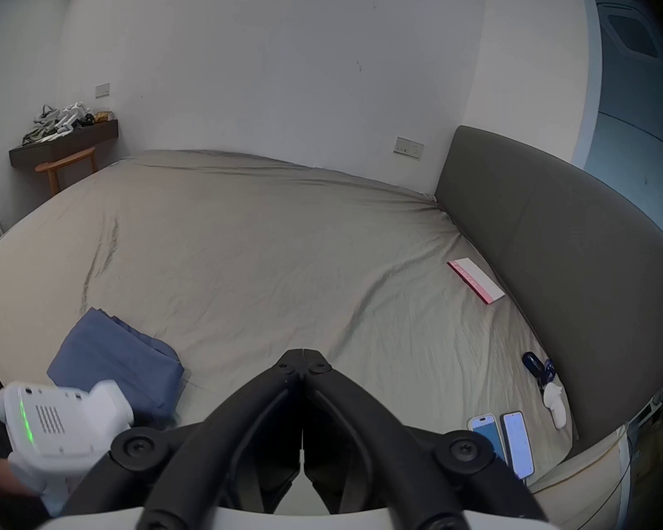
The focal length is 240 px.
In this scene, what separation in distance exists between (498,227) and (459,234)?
230 millimetres

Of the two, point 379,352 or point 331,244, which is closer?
point 379,352

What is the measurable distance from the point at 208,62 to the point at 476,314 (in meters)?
1.736

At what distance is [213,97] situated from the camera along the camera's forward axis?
3.372ft

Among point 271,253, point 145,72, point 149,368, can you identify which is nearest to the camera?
point 149,368

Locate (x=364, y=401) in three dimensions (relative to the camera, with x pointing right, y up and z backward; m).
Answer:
(0.012, -0.046, -0.071)

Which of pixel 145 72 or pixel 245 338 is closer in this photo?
pixel 245 338

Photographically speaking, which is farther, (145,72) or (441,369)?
(145,72)

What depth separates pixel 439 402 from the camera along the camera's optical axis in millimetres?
378

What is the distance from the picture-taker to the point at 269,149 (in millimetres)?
1256

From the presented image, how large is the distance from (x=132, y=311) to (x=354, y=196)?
0.980 m

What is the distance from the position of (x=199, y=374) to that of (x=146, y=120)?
1.687 metres

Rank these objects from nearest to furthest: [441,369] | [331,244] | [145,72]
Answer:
1. [441,369]
2. [331,244]
3. [145,72]

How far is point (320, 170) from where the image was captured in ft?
4.214

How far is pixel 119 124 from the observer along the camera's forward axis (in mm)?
1007

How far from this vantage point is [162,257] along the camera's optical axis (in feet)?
1.608

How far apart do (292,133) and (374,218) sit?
742 millimetres

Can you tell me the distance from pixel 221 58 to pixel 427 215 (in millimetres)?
1438

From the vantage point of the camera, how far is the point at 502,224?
0.789 m

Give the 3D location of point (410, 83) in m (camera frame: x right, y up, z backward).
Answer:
(0.473, 0.999, -1.023)

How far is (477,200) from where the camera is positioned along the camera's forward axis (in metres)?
0.959

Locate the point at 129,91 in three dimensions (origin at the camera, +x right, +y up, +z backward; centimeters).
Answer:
(-132.6, 116.7, -88.1)

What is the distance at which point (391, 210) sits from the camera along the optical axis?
1.053 m
